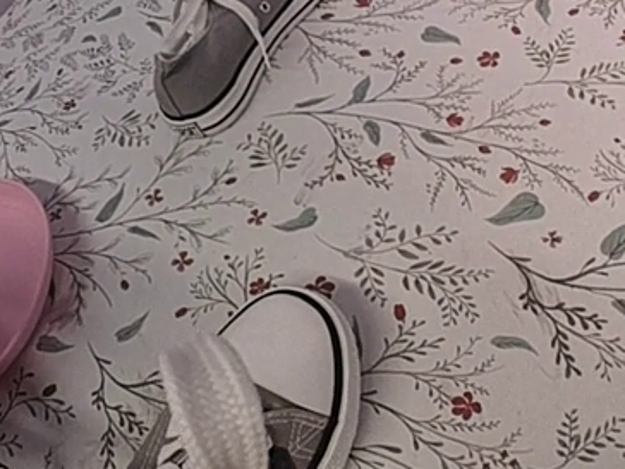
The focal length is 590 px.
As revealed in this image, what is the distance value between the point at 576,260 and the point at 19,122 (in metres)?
0.478

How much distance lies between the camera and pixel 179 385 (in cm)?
9.4

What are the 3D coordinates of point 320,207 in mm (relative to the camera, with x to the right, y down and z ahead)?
(5, -17, 358)

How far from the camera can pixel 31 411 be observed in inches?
12.94

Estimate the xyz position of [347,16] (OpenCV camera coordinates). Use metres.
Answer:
(0.031, -0.174, 0.448)

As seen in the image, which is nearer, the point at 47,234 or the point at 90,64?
the point at 47,234

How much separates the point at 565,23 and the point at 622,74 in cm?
6.4

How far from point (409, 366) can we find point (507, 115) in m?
0.172

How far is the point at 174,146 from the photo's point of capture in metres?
0.421

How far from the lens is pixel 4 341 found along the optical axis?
0.358 m

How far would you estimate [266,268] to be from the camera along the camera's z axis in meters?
0.344

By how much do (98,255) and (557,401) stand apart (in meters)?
0.299

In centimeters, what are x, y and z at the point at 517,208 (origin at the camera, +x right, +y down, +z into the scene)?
(11.7, -1.3, 32.1)

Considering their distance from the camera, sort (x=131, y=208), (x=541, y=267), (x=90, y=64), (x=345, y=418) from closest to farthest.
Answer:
(x=345, y=418) < (x=541, y=267) < (x=131, y=208) < (x=90, y=64)

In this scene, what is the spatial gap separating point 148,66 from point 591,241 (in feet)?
1.258

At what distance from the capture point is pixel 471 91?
14.72 inches

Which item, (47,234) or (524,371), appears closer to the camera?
(524,371)

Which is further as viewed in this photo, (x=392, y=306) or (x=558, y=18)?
(x=558, y=18)

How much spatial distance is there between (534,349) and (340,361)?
0.098 meters

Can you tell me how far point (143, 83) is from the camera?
18.68 inches

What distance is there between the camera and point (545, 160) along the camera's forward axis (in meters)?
0.331

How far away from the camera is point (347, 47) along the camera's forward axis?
42.8 cm

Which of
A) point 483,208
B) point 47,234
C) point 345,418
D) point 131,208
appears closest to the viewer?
point 345,418
